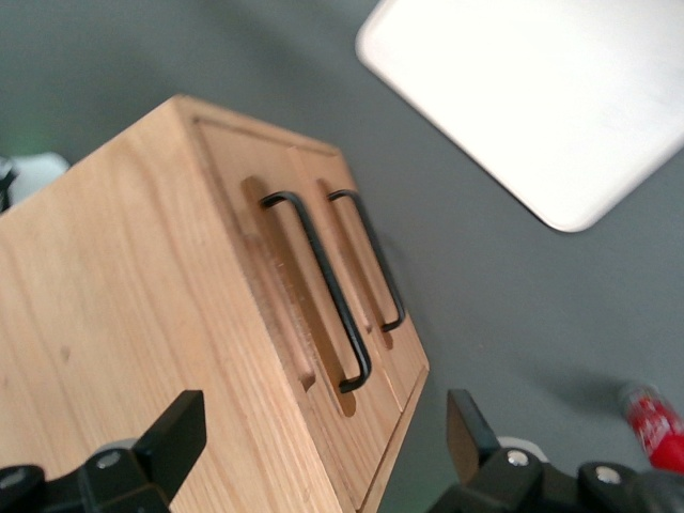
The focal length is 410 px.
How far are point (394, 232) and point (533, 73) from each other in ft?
0.85

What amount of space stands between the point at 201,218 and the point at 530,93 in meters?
0.43

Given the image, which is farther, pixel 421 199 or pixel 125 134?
pixel 421 199

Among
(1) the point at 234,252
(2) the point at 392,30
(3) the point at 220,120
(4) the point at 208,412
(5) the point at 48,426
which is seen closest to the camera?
(1) the point at 234,252

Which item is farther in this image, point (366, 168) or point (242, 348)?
point (366, 168)

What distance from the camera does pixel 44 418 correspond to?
35.2cm

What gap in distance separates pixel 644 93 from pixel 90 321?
0.60 metres

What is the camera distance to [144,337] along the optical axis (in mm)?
301

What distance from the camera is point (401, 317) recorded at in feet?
1.56

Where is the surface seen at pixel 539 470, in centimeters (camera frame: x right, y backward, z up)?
(4.3, -9.1, -4.8)

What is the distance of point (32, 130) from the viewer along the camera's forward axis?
761 mm

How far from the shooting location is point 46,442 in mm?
356

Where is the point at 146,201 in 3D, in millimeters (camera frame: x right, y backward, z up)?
(-138, -283, 38)

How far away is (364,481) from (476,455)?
0.773ft

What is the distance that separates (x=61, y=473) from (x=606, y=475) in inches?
16.85

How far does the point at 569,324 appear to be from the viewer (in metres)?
0.52

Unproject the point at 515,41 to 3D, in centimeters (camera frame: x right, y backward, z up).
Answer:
(20.3, -49.2, 26.1)

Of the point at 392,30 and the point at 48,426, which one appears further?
the point at 392,30

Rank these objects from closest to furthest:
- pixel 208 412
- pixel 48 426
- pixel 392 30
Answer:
pixel 208 412
pixel 48 426
pixel 392 30

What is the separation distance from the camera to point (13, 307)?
34.4 cm

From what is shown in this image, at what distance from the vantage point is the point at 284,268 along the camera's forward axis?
31.4 cm

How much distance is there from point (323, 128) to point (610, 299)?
0.44 metres

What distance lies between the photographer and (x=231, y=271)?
268 millimetres
